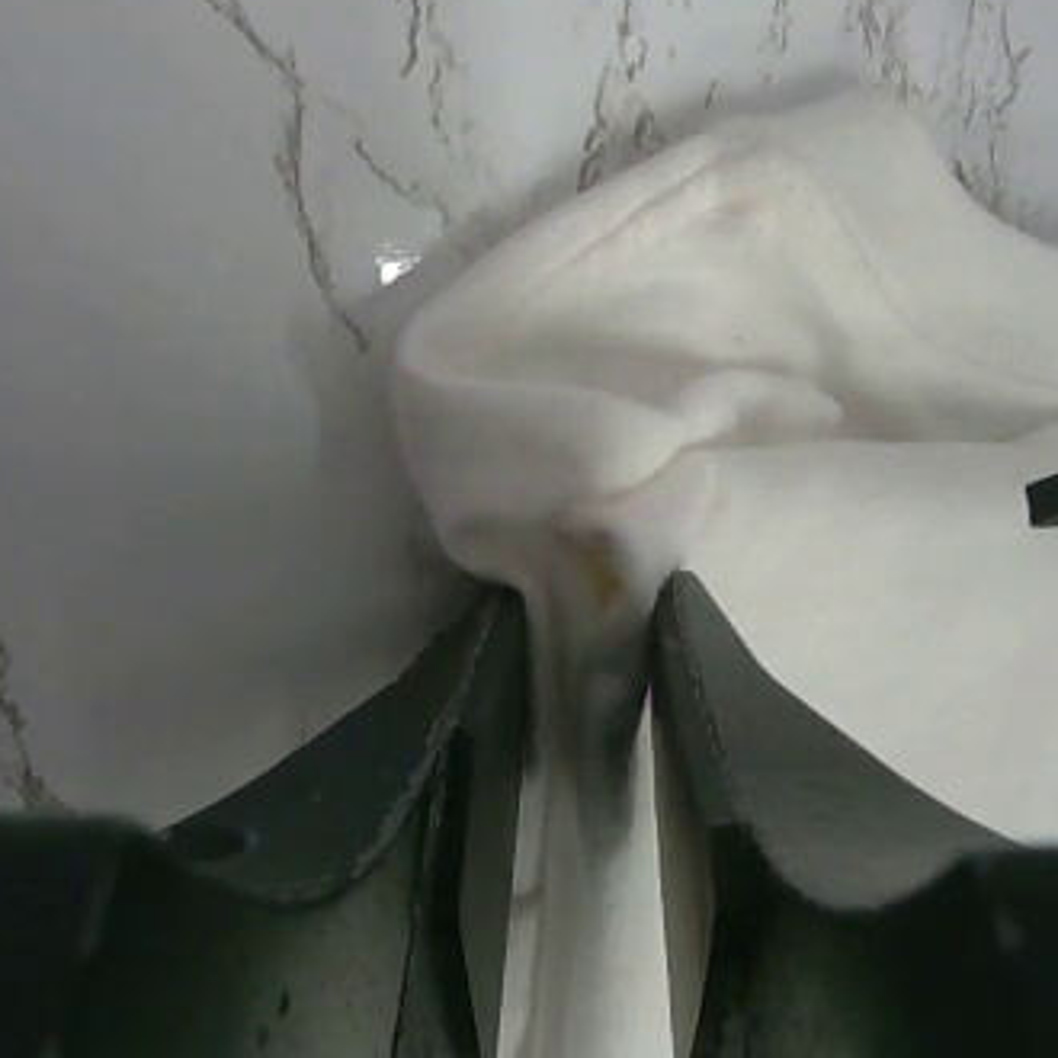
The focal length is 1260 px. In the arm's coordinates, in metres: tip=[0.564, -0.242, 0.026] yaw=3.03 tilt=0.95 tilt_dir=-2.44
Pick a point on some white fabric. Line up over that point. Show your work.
White fabric: at (764, 363)
Going straight down, the gripper lands at: (581, 605)
Gap right in the image ≈ 0.036 m
Gap up in the image ≈ 0.024 m
Image right, in the arm's axes = (cos(yaw), sin(yaw)) = (cos(3.03), sin(3.03)) = (-0.994, 0.111)
Image up, in the arm's axes = (-sin(yaw), cos(yaw)) = (-0.111, -0.994)
Move = gap right * image right + gap up * image up = 0.036 * (-0.994, 0.111) + 0.024 * (-0.111, -0.994) = (-0.038, -0.020) m
Target = tip + move = (0.564, -0.242) + (-0.038, -0.020) = (0.526, -0.262) m
Distance to move = sqrt((-0.038)^2 + (-0.020)^2) = 0.043 m
Already lined up (within 0.02 m)? 0.043 >= 0.02, so no
